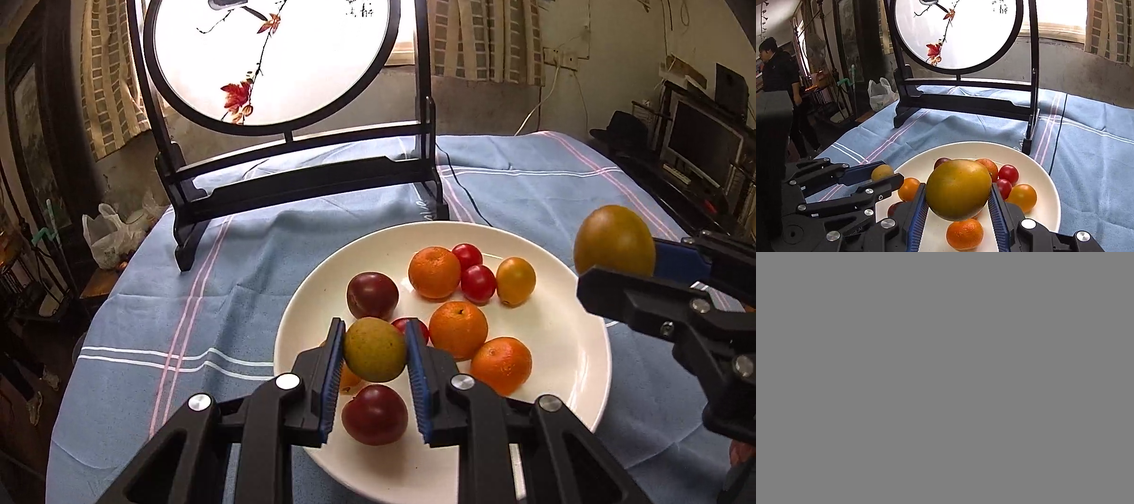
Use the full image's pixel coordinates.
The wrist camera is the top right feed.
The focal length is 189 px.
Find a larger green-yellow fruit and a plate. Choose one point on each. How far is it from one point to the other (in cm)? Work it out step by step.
Larger green-yellow fruit: pixel (958, 191), depth ≈ 9.5 cm
Plate: pixel (1046, 207), depth ≈ 21.4 cm
Gap across the image ≈ 12.9 cm
Depth gap = 21.4 − 9.5 = 11.9 cm
Total distance = √(gap across the image² + depth gap²) = √(12.9² + 11.9²) = 17.6 cm
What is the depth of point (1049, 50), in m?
0.833
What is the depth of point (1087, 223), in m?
0.198
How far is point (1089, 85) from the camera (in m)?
0.804
